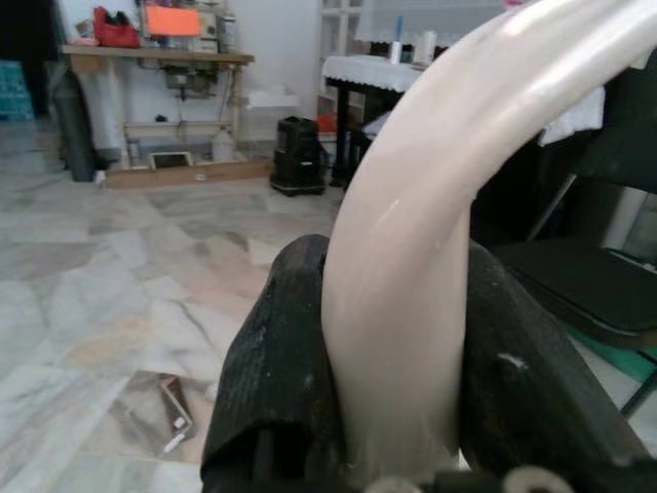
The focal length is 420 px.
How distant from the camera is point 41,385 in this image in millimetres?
1017

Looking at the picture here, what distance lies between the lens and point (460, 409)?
6.3 centimetres

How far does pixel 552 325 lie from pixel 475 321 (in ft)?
0.041

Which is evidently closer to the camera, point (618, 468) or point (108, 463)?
point (618, 468)

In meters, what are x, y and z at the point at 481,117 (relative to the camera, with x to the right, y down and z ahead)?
(0.026, -0.021, 0.071)

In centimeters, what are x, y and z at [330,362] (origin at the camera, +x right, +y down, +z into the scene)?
(0.0, 1.8, 6.2)

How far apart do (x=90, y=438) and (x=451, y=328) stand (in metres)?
1.099

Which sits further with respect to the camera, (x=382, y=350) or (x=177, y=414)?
(x=177, y=414)

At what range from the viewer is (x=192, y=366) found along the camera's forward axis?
3.666 feet

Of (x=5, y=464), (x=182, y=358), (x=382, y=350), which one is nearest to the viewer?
(x=382, y=350)

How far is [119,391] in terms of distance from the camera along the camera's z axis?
1.023m

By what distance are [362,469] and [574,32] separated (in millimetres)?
79

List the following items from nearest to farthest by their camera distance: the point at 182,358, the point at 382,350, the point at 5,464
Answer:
1. the point at 382,350
2. the point at 5,464
3. the point at 182,358

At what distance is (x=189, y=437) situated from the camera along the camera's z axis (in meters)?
0.931

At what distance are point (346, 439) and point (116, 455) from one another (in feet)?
3.389

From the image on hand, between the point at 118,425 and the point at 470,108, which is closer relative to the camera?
the point at 470,108

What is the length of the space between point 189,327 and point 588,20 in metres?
1.307

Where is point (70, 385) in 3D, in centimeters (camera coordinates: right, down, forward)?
(-64.8, 36.1, 102.5)

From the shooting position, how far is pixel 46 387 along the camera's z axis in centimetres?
101.3

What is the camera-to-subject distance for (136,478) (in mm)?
844

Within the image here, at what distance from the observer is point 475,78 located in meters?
0.075

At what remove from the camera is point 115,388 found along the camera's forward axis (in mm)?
1028
